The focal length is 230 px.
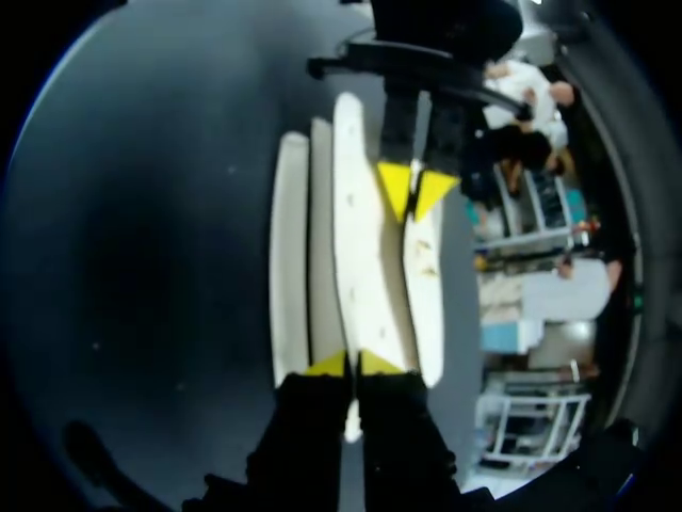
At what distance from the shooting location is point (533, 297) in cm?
118.4

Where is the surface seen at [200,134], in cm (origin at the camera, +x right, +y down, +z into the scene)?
(-9.6, -8.3, 10.4)

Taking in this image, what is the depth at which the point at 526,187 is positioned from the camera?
2032 millimetres

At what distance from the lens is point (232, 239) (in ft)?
0.389

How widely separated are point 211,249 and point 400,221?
12.1 cm

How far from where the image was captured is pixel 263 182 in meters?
0.136

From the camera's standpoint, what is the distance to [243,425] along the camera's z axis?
10.0cm

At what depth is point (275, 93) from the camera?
0.479 feet

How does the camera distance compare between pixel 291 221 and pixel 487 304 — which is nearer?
pixel 291 221

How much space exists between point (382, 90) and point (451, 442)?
24.78 inches

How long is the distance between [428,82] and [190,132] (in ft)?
0.494

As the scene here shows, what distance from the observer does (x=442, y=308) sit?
11.49 inches

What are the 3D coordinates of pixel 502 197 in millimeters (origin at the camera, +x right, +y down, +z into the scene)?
(1761, -781, 2130)

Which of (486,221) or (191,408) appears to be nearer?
(191,408)

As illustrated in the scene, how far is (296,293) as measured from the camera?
136 millimetres

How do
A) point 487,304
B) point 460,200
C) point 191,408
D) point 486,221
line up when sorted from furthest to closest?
1. point 486,221
2. point 487,304
3. point 460,200
4. point 191,408

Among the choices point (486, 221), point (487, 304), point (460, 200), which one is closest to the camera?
point (460, 200)

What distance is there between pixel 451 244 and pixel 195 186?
1.145 feet

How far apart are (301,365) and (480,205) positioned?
2557 mm

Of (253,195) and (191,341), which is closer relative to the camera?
(191,341)

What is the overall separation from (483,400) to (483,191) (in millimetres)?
3062

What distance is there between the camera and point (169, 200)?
0.092 m

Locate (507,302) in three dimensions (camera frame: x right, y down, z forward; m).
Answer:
(1.145, 0.273, 1.356)
